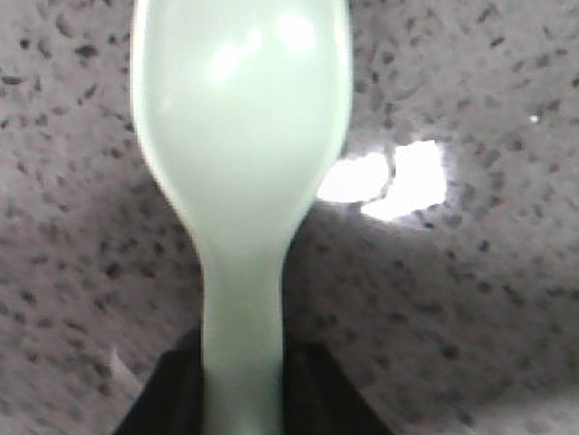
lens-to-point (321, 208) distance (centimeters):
13
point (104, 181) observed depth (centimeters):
12
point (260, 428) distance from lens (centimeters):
13
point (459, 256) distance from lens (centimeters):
13
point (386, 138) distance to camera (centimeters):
12
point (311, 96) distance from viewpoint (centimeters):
12
